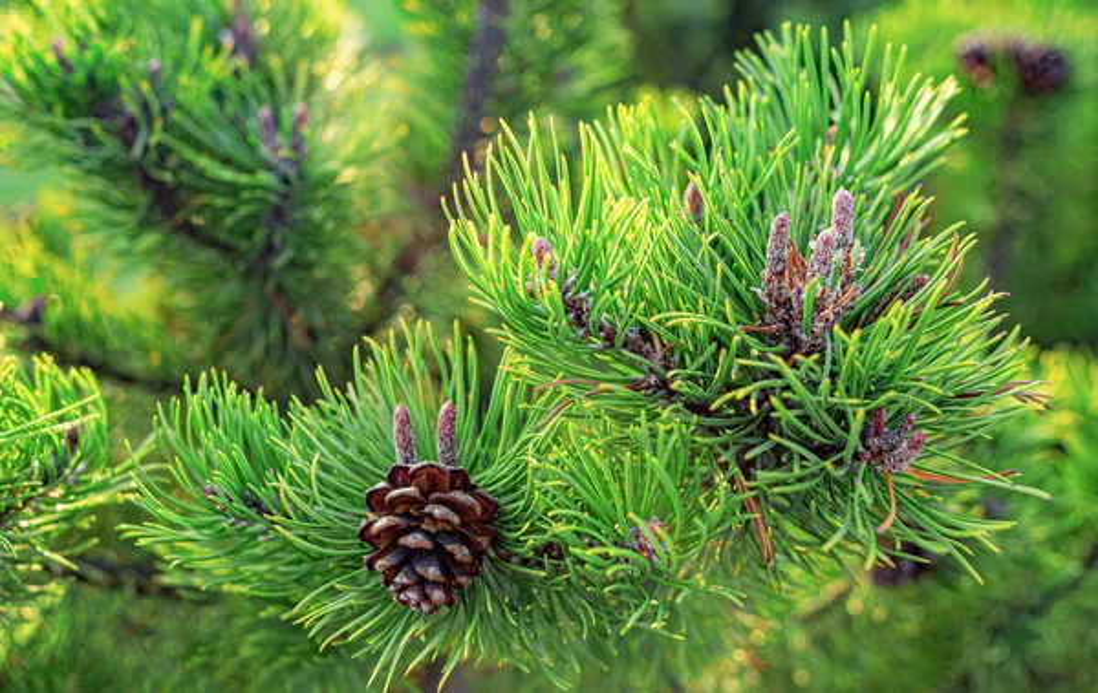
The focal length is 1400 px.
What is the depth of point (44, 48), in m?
0.450
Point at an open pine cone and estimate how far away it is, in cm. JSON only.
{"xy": [427, 522], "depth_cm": 35.2}
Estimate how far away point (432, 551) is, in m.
0.361
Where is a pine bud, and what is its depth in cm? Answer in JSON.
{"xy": [447, 436], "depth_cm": 36.3}
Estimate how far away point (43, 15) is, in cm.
47.4
